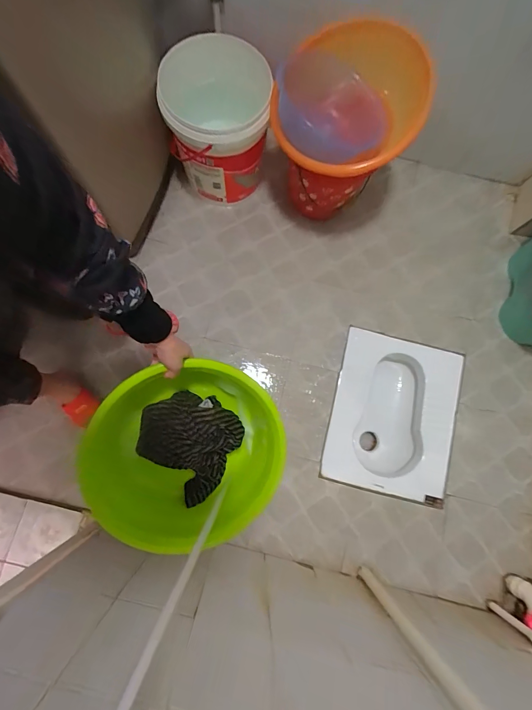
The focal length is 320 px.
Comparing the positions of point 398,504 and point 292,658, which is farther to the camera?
point 398,504

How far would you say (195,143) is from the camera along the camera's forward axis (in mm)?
923

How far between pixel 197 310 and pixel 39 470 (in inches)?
28.20

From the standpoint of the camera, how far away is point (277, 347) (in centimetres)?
112.5

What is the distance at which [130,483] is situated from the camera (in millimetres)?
675

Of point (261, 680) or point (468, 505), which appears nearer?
point (261, 680)

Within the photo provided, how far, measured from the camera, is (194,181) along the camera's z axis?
114.7cm

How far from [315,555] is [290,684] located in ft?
1.60

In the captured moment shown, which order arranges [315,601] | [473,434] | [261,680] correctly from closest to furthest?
[261,680], [315,601], [473,434]

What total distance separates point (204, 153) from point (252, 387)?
74.6cm

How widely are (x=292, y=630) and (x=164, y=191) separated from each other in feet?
4.33

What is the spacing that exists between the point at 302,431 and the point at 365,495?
28.8 centimetres

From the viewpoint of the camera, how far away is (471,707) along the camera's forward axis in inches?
19.74

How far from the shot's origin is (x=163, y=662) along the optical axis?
508 mm

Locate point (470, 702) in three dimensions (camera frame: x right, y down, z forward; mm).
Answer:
(321, 543, 508)

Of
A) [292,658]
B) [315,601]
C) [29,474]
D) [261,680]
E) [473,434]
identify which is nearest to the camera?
[261,680]

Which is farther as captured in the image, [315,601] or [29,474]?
[29,474]

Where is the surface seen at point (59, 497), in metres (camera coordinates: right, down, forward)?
(-0.633, 0.436, 0.996)

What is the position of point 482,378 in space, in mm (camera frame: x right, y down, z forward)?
(773, 85, 1158)

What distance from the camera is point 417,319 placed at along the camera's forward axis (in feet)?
3.83

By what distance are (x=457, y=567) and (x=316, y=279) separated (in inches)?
41.21

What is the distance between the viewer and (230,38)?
913 millimetres

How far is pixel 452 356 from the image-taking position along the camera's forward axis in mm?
1147
